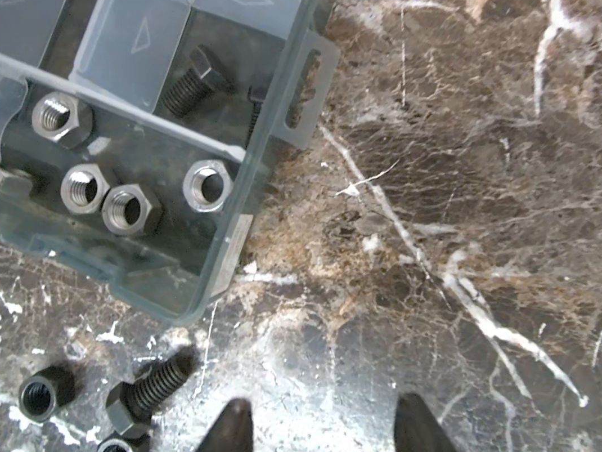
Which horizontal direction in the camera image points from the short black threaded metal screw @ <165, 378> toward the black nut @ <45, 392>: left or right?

left

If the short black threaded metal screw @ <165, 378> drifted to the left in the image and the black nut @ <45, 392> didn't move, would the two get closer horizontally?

yes

